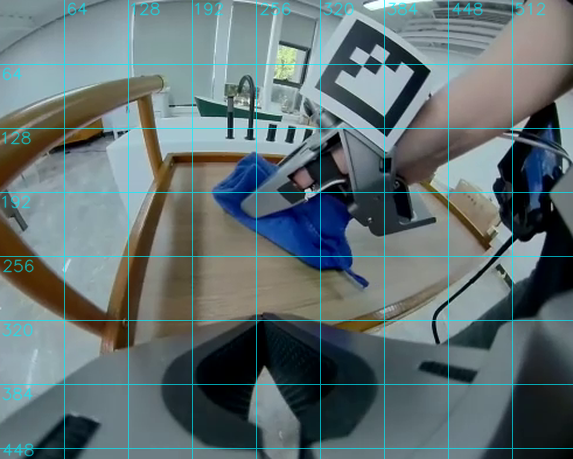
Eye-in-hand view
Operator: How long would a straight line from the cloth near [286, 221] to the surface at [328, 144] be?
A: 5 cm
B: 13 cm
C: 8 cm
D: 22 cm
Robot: C
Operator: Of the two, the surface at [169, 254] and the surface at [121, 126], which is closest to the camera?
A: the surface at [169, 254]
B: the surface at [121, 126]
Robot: A
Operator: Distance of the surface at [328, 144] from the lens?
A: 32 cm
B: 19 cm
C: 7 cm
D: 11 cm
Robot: D
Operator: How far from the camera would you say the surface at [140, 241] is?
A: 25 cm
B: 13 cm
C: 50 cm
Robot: B
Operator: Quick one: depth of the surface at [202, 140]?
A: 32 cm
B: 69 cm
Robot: B
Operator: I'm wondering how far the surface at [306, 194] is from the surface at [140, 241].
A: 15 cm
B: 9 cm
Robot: A
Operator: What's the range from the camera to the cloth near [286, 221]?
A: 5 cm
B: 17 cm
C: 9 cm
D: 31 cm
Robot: B
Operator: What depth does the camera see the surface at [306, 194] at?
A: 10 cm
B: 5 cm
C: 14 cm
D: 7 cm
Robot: C
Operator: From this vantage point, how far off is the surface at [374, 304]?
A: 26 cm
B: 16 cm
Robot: B
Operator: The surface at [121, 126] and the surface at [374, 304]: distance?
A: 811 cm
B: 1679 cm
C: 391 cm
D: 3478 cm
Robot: C
